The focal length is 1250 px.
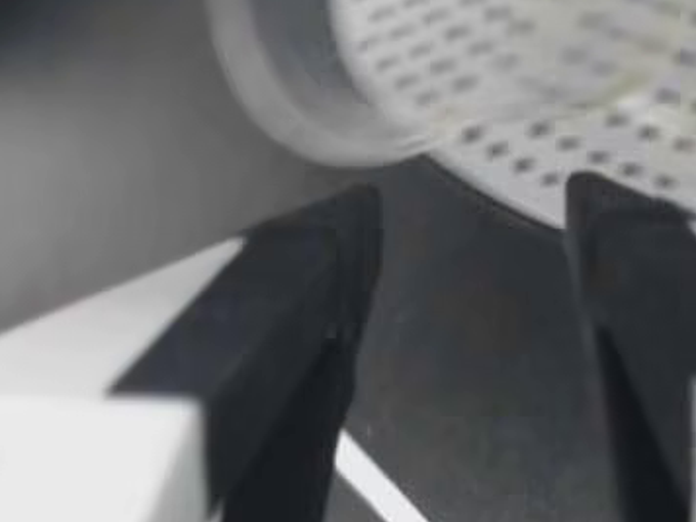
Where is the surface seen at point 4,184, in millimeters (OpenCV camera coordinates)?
(-137, -31, 507)

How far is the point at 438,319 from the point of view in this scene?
1.118 ft

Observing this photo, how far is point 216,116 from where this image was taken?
418 millimetres

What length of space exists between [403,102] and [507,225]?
0.04 meters

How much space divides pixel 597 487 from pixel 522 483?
0.073ft

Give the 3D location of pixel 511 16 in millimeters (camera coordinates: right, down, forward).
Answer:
(40, -60, 300)

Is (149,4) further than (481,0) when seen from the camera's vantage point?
Yes

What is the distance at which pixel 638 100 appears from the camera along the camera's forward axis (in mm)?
275

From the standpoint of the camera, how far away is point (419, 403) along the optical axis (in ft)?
1.13

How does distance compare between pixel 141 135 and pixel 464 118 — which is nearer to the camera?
pixel 464 118

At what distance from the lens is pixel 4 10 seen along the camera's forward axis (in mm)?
526

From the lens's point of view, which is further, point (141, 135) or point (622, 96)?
point (141, 135)

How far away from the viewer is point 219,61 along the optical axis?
420 mm

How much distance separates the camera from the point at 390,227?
0.35m

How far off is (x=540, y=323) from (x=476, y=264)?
27mm

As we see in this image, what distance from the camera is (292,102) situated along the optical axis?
38.9cm

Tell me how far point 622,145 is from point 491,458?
3.71 inches

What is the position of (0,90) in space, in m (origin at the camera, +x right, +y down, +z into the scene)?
(-0.142, -0.070, 0.519)

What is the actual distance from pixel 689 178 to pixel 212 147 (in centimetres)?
19.4

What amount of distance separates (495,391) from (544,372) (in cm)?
1.6

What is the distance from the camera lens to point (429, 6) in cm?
31.8
